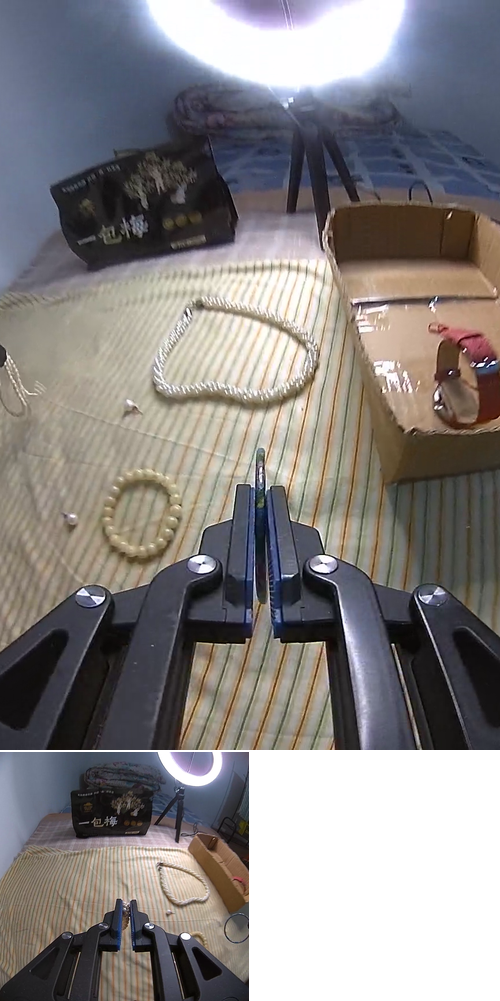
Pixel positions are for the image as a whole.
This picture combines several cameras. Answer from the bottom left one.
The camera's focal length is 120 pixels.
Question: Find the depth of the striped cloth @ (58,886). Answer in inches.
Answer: 8.4 in

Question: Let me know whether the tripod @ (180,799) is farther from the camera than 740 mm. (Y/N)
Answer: N

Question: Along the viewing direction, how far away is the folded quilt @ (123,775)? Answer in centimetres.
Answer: 74.7 cm

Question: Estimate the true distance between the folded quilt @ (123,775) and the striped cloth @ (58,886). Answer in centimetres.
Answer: 104.3 cm

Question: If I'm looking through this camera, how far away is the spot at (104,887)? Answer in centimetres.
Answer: 22.9 cm

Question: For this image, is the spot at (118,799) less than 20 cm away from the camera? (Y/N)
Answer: N

